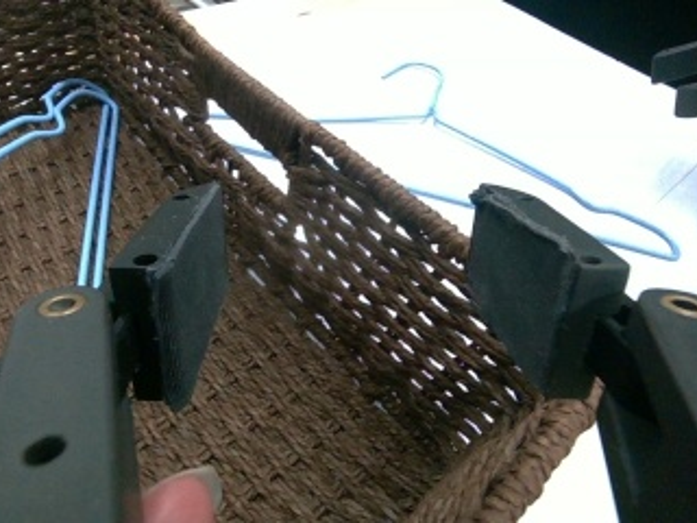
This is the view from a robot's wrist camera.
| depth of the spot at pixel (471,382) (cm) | 19 |
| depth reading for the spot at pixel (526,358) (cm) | 10 |
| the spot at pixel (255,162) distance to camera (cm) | 35 |
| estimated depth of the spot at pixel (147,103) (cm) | 30 |
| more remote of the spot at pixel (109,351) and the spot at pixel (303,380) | spot at pixel (303,380) |
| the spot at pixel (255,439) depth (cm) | 22 |
